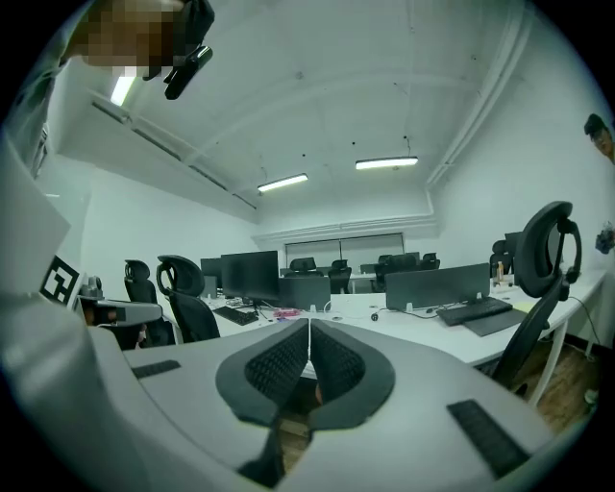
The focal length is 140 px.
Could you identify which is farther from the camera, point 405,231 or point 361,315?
point 405,231

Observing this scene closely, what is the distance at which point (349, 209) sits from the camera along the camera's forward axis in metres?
3.67

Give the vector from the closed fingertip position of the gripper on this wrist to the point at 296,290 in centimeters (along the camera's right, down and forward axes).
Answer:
(-10.0, 27.8, 94.3)

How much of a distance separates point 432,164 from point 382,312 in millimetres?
4014

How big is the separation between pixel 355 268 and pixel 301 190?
2.73 m

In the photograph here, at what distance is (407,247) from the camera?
347.2 centimetres

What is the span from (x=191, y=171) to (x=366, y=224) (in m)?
4.38

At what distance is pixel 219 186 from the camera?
11.077ft

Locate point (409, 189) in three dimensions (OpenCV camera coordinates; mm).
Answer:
(2541, -1448, 3188)

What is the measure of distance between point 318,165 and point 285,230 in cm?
190.1

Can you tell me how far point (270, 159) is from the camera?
2.98 m

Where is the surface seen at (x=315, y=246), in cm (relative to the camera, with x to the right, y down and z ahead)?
(14.7, 1.2, 441.3)

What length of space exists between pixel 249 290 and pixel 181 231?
247.8 cm

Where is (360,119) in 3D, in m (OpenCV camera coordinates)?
(0.867, -2.197, 1.985)

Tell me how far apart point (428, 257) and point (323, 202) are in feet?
9.56

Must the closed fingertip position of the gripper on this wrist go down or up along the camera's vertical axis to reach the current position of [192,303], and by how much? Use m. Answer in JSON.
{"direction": "down", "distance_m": 0.130}

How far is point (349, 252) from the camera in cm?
411.4

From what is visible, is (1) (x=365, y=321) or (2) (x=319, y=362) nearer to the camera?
(2) (x=319, y=362)

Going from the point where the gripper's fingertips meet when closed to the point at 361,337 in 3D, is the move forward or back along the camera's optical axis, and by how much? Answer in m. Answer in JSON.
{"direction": "back", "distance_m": 0.030}

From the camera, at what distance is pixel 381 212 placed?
11.130 feet

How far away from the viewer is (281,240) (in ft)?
14.36

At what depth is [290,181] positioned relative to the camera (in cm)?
287.7

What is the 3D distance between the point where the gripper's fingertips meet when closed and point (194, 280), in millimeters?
537

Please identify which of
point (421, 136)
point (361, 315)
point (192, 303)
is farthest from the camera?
point (421, 136)

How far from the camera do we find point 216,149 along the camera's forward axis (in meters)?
2.42

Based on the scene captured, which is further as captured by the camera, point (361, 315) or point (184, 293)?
point (361, 315)

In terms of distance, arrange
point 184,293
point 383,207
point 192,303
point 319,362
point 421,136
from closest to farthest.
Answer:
point 319,362
point 192,303
point 184,293
point 421,136
point 383,207
